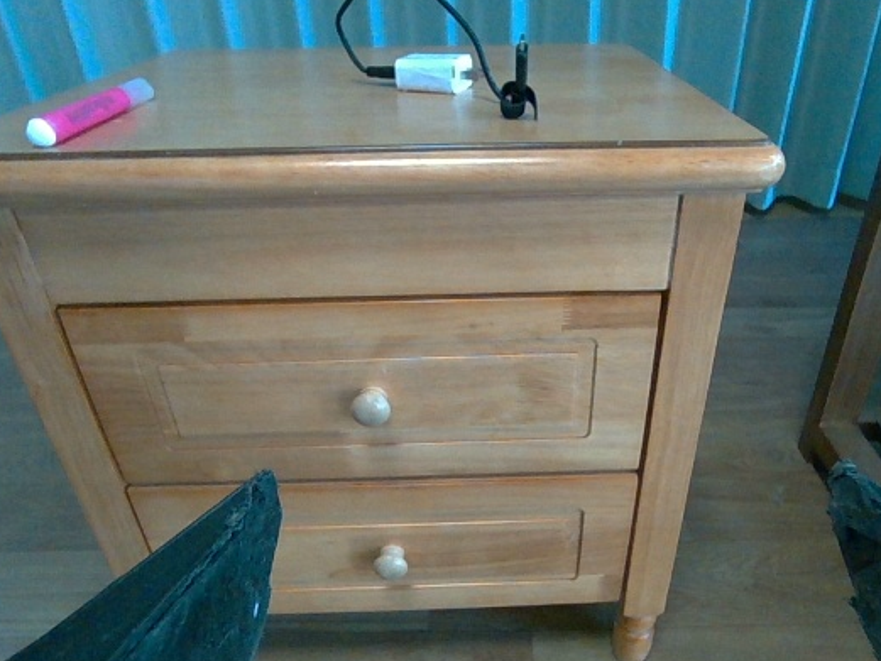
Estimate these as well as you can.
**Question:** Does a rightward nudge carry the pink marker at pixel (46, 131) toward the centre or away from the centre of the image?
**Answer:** Toward the centre.

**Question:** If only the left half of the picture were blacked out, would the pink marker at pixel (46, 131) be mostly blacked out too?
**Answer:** Yes.

